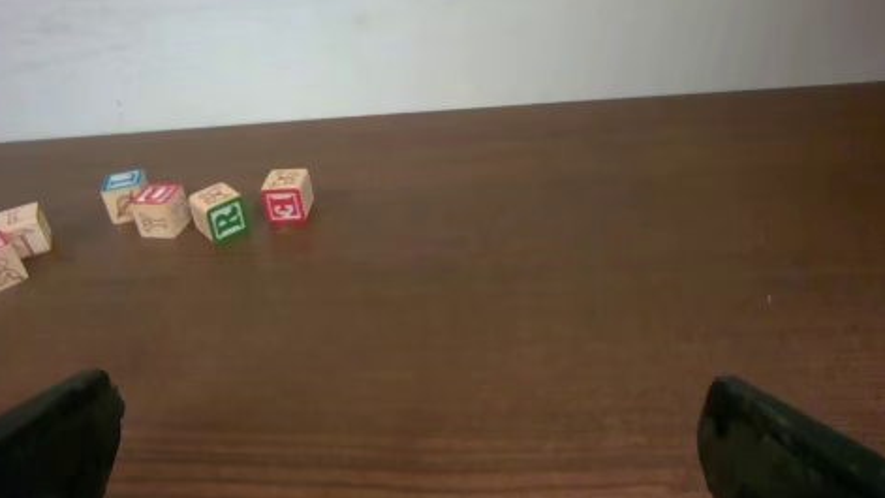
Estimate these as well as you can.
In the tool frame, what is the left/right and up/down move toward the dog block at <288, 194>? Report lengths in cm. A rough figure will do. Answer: 9 cm to the left, 13 cm down.
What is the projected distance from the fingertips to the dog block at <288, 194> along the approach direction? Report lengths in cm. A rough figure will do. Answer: 34 cm.
